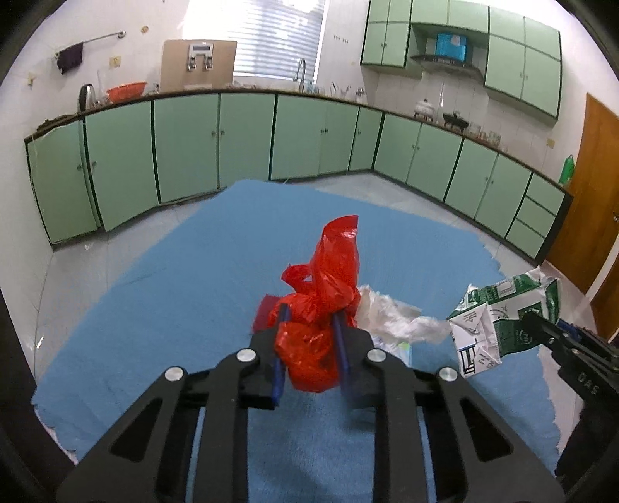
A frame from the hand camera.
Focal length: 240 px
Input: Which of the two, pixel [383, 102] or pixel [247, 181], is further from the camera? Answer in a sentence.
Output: Pixel [383, 102] is the more distant one.
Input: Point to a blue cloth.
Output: [174, 293]
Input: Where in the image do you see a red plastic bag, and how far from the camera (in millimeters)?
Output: [323, 305], 109 millimetres
